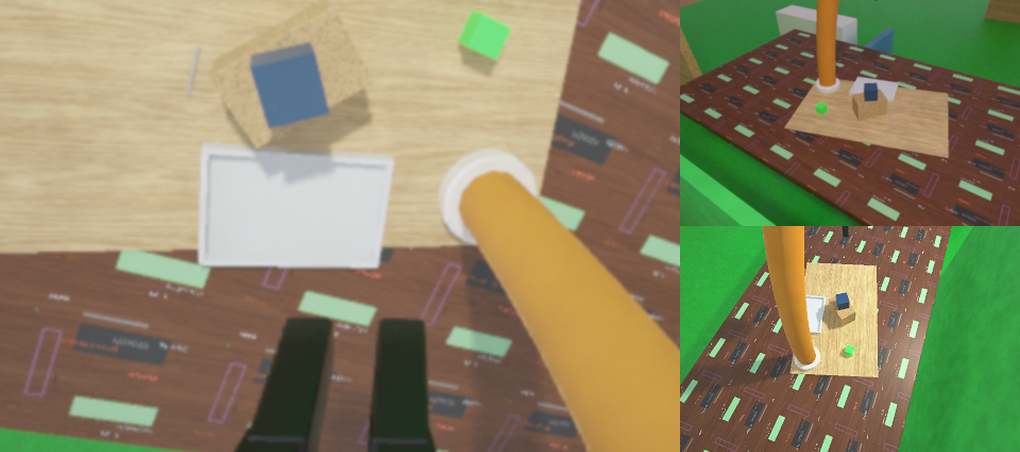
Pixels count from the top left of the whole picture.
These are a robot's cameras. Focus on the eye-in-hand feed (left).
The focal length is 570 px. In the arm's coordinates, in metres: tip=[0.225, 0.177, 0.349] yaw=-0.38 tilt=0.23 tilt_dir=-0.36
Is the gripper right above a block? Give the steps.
Block: at (289, 84)
Where the gripper would land: (295, 76)
Gap right in the picture ≈ -0.004 m
Gap up in the picture ≈ -0.005 m
Picture right, in the arm's axes = (cos(yaw), sin(yaw)) = (cos(-0.38), sin(-0.38)) = (0.929, -0.371)
Picture up, in the arm's axes = (-sin(yaw), cos(yaw)) = (0.371, 0.929)
Move = gap right × picture right + gap up × picture up = -0.004 × (0.929, -0.371) + (-0.005) × (0.371, 0.929) = (-0.006, -0.003) m
New position = tip + move = (0.225, 0.177) + (-0.006, -0.003) = (0.219, 0.174) m
Distance to move = √((-0.006)² + (-0.003)²) = 0.007 m
Lined up (within 0.02 m)? 0.007 < 0.02, so yes
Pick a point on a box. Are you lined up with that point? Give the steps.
Box: at (311, 31)
Where the gripper would land: (295, 76)
Gap right in the picture ≈ 0.014 m
Gap up in the picture ≈ 0.021 m
Picture right, in the arm's axes = (cos(yaw), sin(yaw)) = (cos(-0.38), sin(-0.38)) = (0.929, -0.371)
Picture up, in the arm's axes = (-sin(yaw), cos(yaw)) = (0.371, 0.929)
Move = gap right × picture right + gap up × picture up = 0.014 × (0.929, -0.371) + 0.021 × (0.371, 0.929) = (0.021, 0.014) m
New position = tip + move = (0.225, 0.177) + (0.021, 0.014) = (0.246, 0.191) m
Distance to move = √(0.021² + 0.014²) = 0.025 m
Lined up (within 0.02 m)? 0.025 ≥ 0.02, so no
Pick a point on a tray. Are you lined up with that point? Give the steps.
Tray: at (291, 205)
Where the gripper would land: (295, 76)
Gap right in the picture ≈ -0.005 m
Gap up in the picture ≈ -0.136 m
Picture right, in the arm's axes = (cos(yaw), sin(yaw)) = (cos(-0.38), sin(-0.38)) = (0.929, -0.371)
Picture up, in the arm's axes = (-sin(yaw), cos(yaw)) = (0.371, 0.929)
Move = gap right × picture right + gap up × picture up = -0.005 × (0.929, -0.371) + (-0.136) × (0.371, 0.929) = (-0.055, -0.124) m
New position = tip + move = (0.225, 0.177) + (-0.055, -0.124) = (0.170, 0.053) m
Distance to move = √((-0.055)² + (-0.124)²) = 0.136 m
Lined up (within 0.02 m)? 0.136 ≥ 0.02, so no
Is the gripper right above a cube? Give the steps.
Cube: at (483, 35)
Where the gripper would land: (295, 76)
Gap right in the picture ≈ 0.152 m
Gap up in the picture ≈ 0.011 m
Picture right, in the arm's axes = (cos(yaw), sin(yaw)) = (cos(-0.38), sin(-0.38)) = (0.929, -0.371)
Picture up, in the arm's axes = (-sin(yaw), cos(yaw)) = (0.371, 0.929)
Move = gap right × picture right + gap up × picture up = 0.152 × (0.929, -0.371) + 0.011 × (0.371, 0.929) = (0.145, -0.046) m
New position = tip + move = (0.225, 0.177) + (0.145, -0.046) = (0.370, 0.131) m
Distance to move = √(0.145² + (-0.046)²) = 0.152 m
Lined up (within 0.02 m)? 0.152 ≥ 0.02, so no
